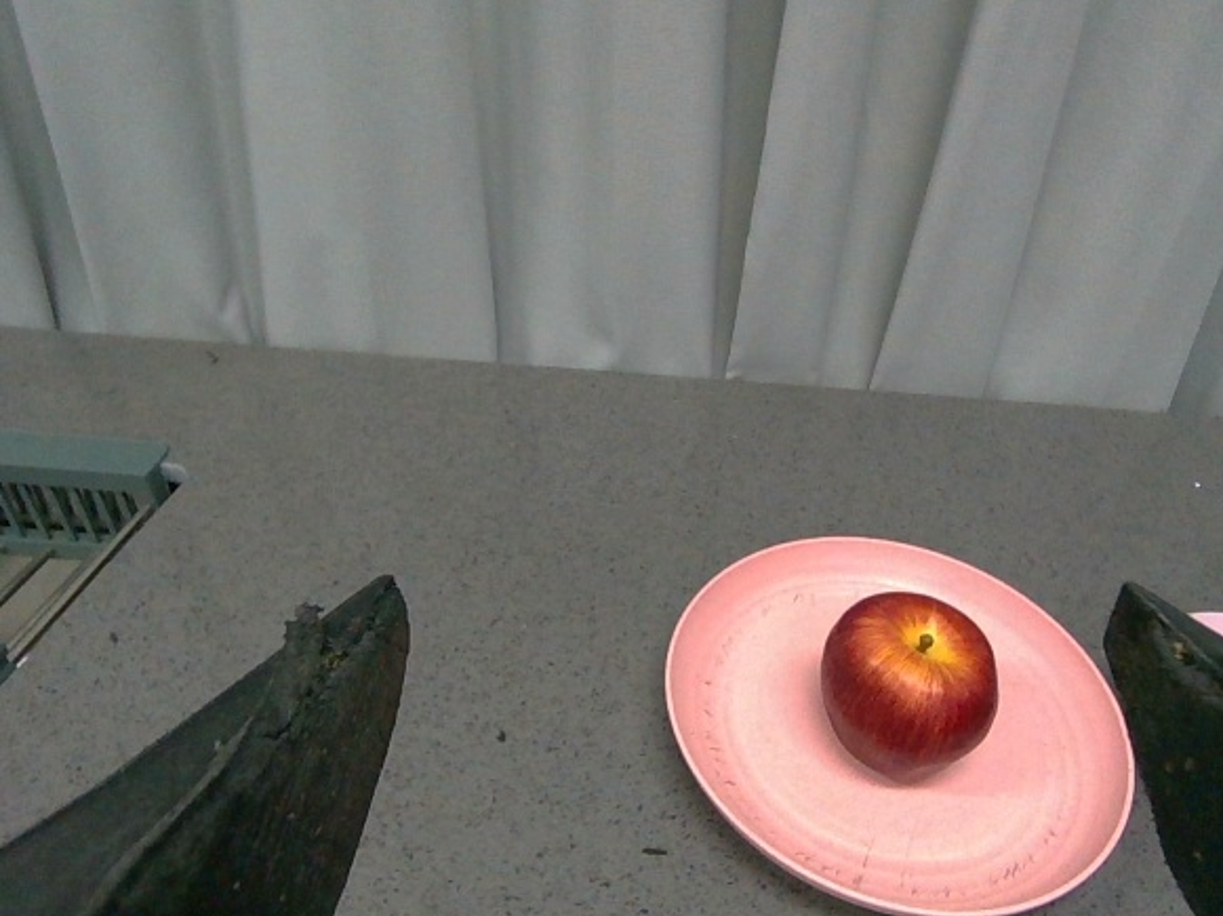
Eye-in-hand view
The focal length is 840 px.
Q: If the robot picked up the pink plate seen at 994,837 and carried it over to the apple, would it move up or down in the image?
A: up
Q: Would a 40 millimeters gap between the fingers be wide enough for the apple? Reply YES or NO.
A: NO
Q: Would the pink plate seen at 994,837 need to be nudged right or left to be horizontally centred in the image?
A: left
